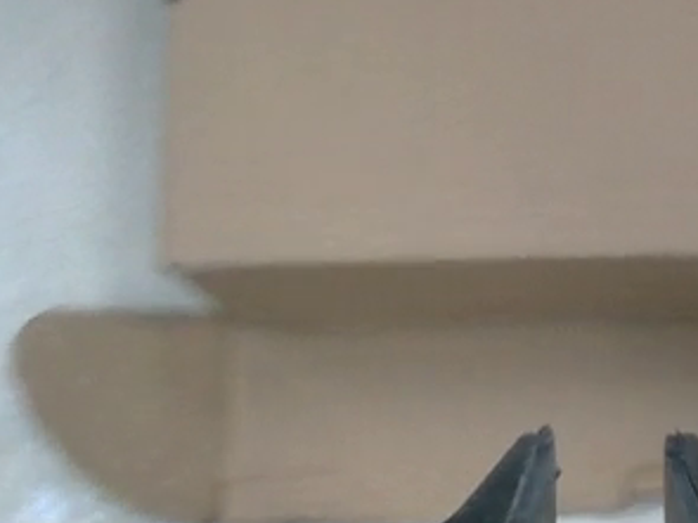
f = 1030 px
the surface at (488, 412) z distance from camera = 28.2 cm
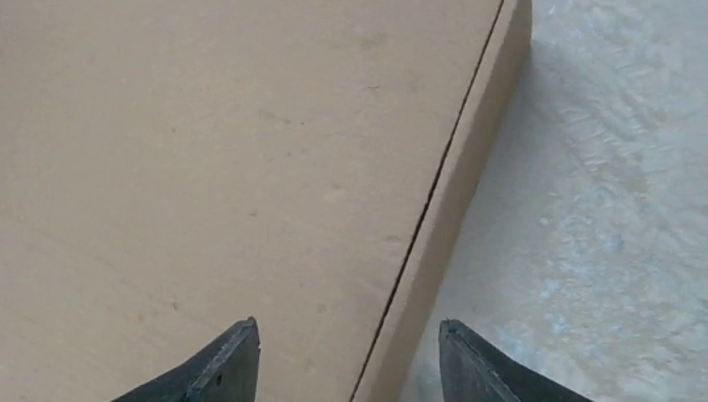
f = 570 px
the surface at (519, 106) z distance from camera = 25.3 cm
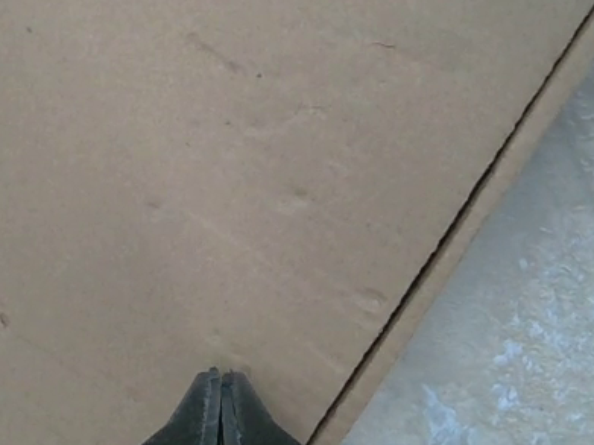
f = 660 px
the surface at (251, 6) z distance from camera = 15.0 cm
